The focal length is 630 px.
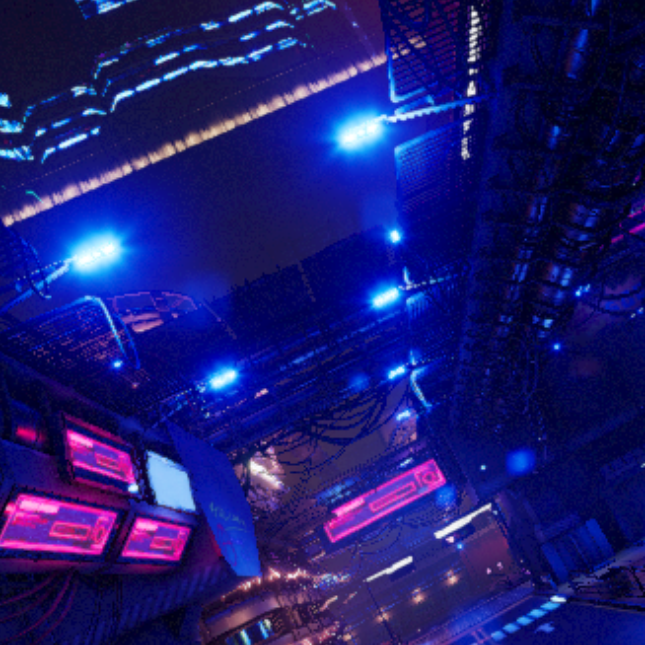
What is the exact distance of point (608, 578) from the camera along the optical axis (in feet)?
75.4

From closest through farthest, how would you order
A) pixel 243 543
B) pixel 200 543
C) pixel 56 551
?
pixel 56 551 → pixel 200 543 → pixel 243 543

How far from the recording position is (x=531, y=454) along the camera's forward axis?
39.3 m

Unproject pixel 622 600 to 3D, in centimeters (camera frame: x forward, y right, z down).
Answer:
(2182, 1166, 1084)

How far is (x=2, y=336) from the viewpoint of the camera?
14.2m

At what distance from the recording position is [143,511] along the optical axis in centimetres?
1740

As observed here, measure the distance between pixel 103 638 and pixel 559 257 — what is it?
62.6 feet

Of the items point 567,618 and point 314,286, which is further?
point 314,286

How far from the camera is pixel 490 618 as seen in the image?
41.1m

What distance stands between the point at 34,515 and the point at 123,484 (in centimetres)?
311

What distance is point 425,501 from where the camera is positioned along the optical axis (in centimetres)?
5892

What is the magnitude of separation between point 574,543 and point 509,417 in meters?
9.85

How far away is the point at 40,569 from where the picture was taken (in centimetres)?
1408

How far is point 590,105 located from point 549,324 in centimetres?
1103

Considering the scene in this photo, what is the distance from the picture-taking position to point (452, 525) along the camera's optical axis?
4355 cm

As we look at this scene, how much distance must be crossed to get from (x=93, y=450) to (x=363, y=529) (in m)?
47.4

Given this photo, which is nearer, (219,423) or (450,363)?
(450,363)

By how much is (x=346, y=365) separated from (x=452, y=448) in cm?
1194

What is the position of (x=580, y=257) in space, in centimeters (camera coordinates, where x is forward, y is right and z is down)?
(1829, 775, -190)

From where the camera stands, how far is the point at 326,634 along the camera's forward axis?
4116 centimetres

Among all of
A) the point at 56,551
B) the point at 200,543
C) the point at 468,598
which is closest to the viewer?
the point at 56,551

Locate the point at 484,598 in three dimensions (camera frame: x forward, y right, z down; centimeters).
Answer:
(6034, 1671, 2873)
